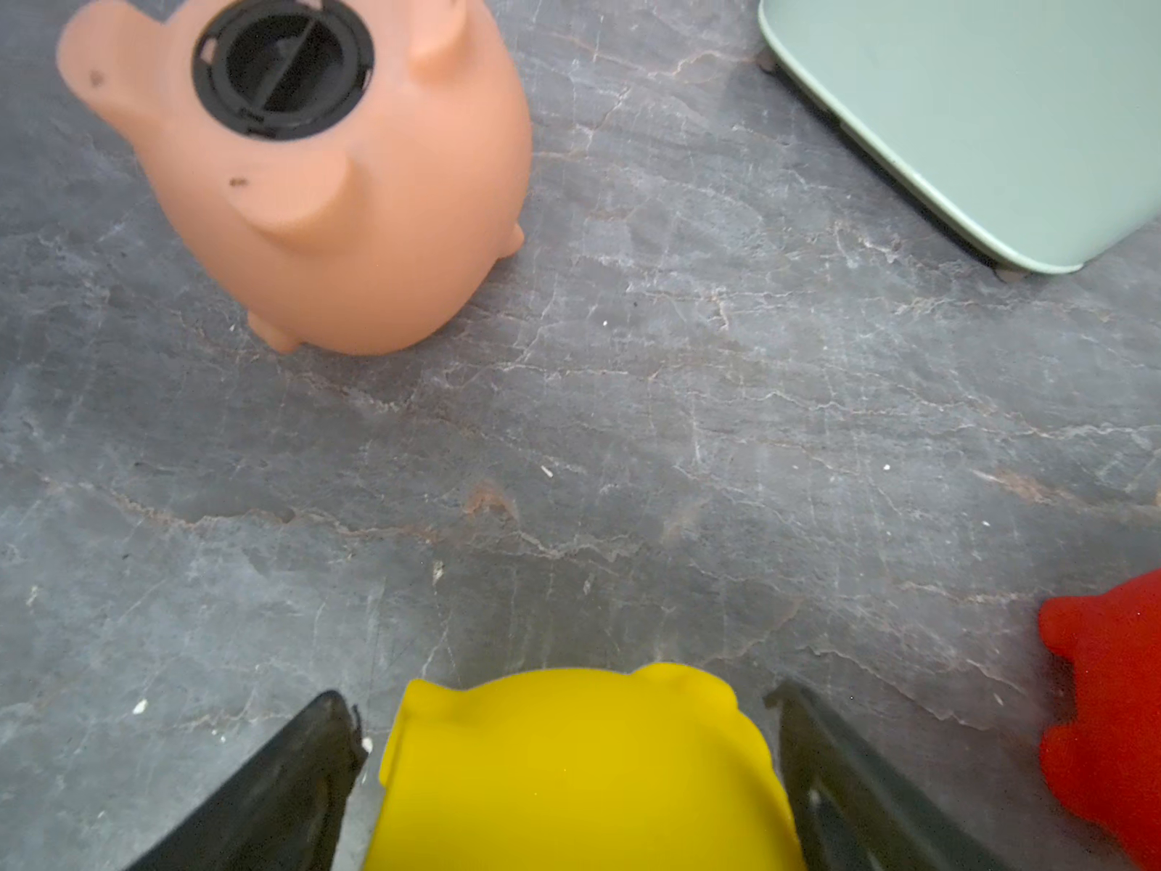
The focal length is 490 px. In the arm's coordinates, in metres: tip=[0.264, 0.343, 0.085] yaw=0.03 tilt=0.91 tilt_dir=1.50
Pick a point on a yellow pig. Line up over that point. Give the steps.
Yellow pig: at (583, 777)
Where the gripper would land: (538, 698)
Offset right in the image ≈ 0.002 m
Offset up in the image ≈ -0.009 m
Image right, in the arm's axes = (cos(yaw), sin(yaw)) = (cos(0.03), sin(0.03)) = (1.000, 0.030)
Image up, in the arm's axes = (-sin(yaw), cos(yaw)) = (-0.030, 1.000)
Move = offset right * image right + offset up * image up = 0.002 * (1.000, 0.030) + (-0.009) * (-0.030, 1.000) = (0.002, -0.009) m
Goal = tip + move = (0.264, 0.343) + (0.002, -0.009) = (0.266, 0.334) m
Length of the move = sqrt(0.002^2 + (-0.009)^2) = 0.009 m
Lined up before the move (within 0.02 m)? 0.009 < 0.02, so yes
